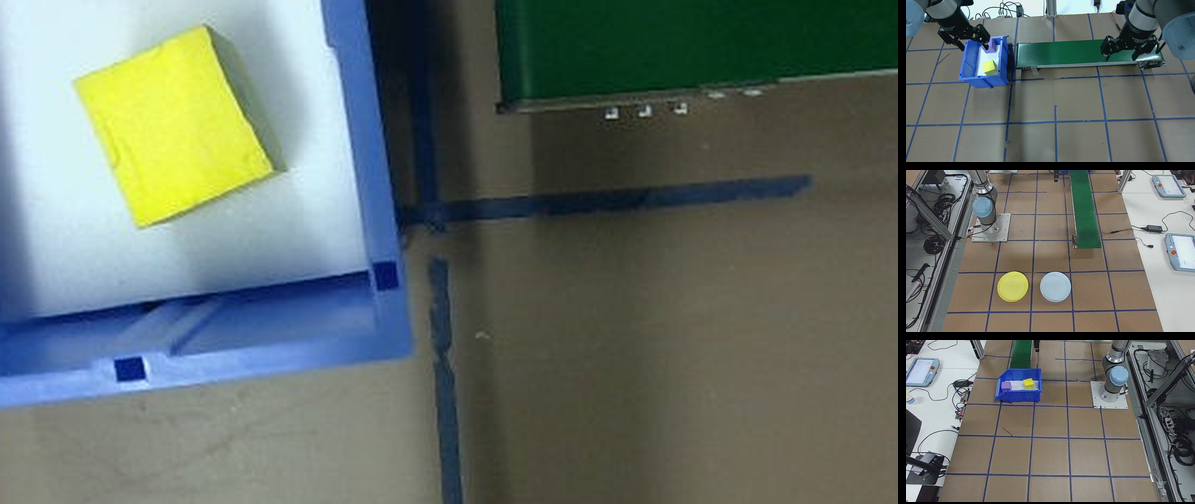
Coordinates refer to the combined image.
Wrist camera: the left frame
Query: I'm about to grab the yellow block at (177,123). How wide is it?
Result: I'd estimate 5.8 centimetres.
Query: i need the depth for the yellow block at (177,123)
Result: 39.6 centimetres, roughly.
